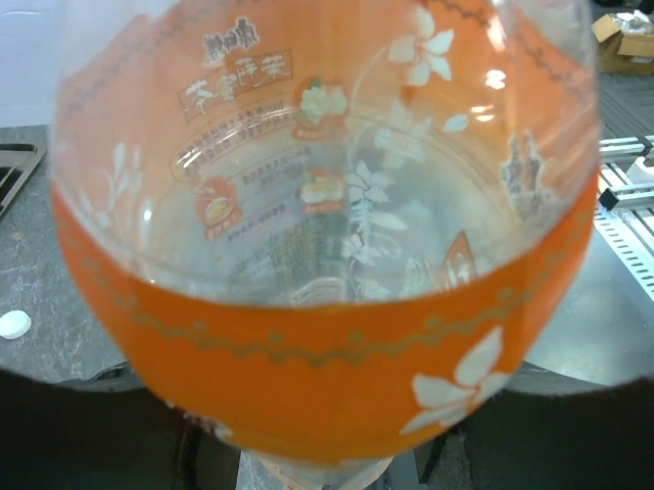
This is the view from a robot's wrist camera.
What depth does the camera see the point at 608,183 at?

It's 67.2 centimeters away.

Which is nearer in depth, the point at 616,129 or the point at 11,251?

The point at 11,251, by the look of it.

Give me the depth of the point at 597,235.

I'd estimate 60.0 centimeters.

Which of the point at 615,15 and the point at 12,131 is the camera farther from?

The point at 615,15 lies farther out.

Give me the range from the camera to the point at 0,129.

Somewhere near 70.6 centimeters.

